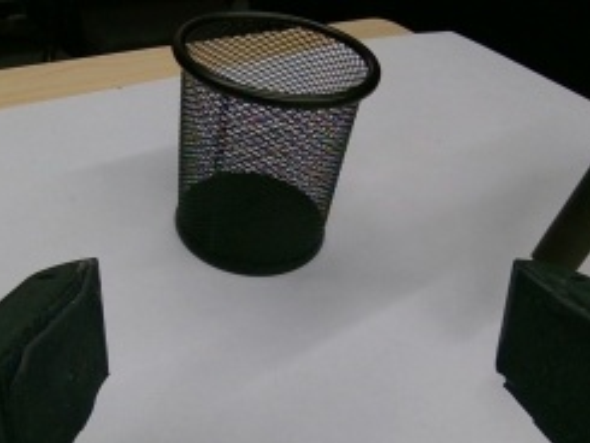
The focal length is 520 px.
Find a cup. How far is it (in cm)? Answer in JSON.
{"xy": [278, 73], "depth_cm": 25.9}
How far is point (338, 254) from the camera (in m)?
0.29
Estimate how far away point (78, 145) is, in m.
0.32
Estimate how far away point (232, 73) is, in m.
0.25
